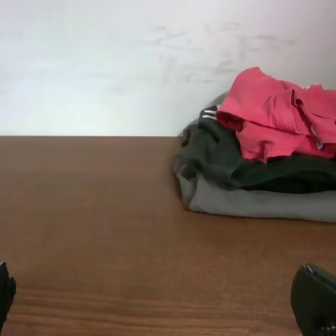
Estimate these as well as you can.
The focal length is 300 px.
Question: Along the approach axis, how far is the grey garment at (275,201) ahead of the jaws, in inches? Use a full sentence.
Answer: The forward distance from the fingertips along the approach axis to the grey garment at (275,201) is 10.2in.

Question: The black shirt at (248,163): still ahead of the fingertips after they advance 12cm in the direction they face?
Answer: yes

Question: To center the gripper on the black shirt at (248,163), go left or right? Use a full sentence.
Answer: To center on the black shirt at (248,163), the arm must translate right.

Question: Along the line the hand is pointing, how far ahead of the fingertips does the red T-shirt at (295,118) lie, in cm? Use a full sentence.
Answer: Ignoring sideways offset, the red T-shirt at (295,118) is ahead of the fingertips along the gripper's axis by 31.7cm.

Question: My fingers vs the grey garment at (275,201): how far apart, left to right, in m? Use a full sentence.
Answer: The sideways correction needed to align the end effector with the grey garment at (275,201) is 0.155m to the right.

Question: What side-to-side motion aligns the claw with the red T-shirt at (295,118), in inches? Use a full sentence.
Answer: The left/right displacement of the red T-shirt at (295,118) relative to the tool tip is 7.4in to the right.

